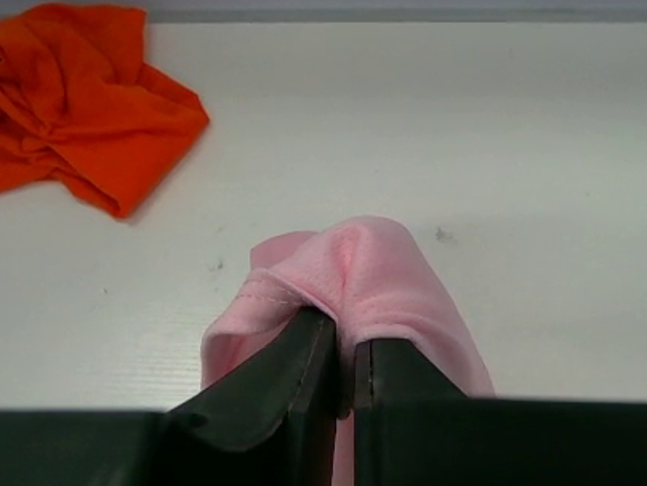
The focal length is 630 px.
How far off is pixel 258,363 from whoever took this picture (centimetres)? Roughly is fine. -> Roughly 10 centimetres.
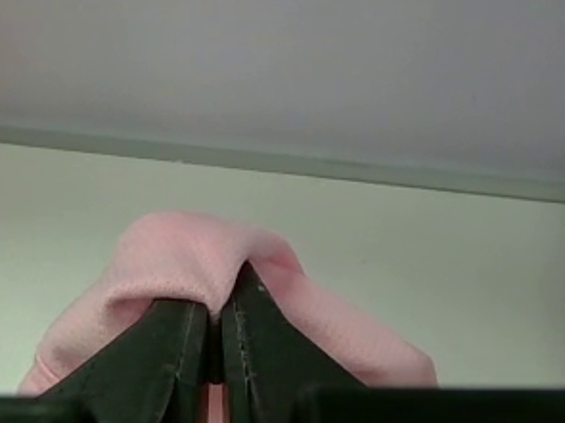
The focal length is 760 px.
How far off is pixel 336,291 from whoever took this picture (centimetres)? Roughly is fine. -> Roughly 68 centimetres.
